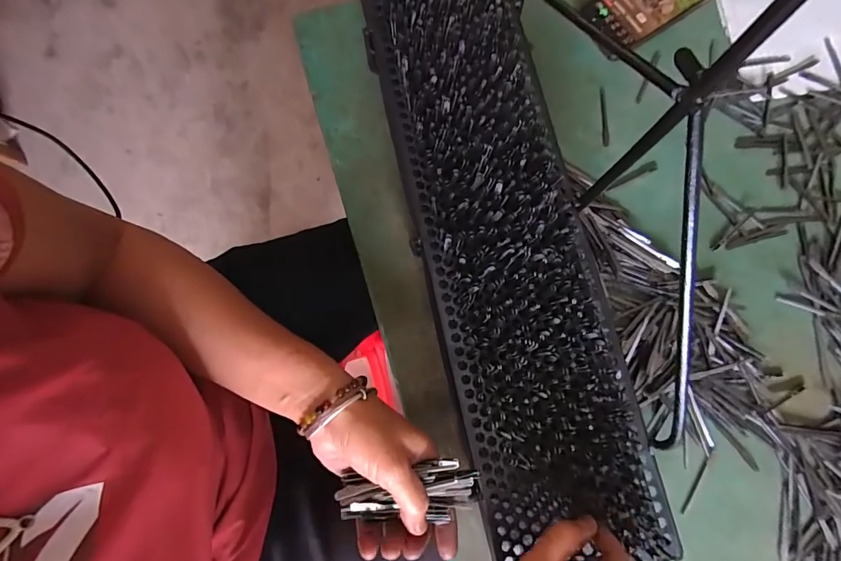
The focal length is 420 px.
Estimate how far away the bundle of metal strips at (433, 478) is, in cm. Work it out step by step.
Edge pixels: (336, 492), (479, 492)
True size ≈ 10.4 cm
Size in pixels = 479 - 336 = 143 px
Distance = focal length · true size / size in pixels = 420 · 10.4 / 143 = 30.5 cm
